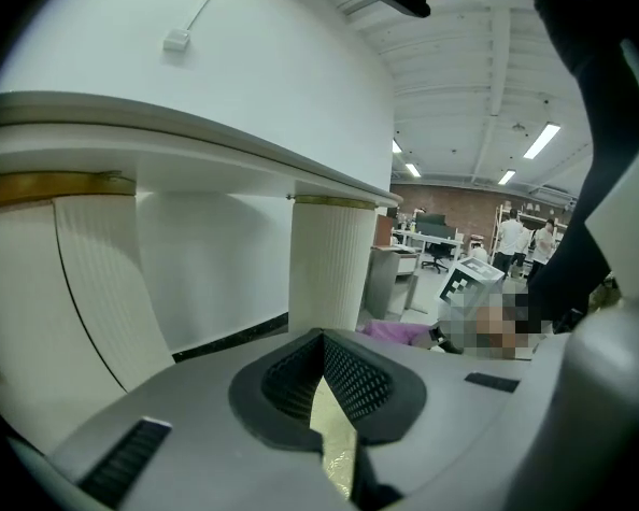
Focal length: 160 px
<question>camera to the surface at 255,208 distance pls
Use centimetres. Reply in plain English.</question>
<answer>65.2cm, roughly.</answer>
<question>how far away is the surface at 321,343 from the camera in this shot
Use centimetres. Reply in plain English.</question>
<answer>10.1cm.</answer>
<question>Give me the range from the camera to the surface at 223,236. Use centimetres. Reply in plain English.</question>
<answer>Somewhere near 58.4cm.</answer>
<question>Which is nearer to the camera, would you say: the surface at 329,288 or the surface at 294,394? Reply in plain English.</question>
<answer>The surface at 294,394, I think.</answer>
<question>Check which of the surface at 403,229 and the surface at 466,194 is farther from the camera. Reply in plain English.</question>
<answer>Probably the surface at 466,194.</answer>
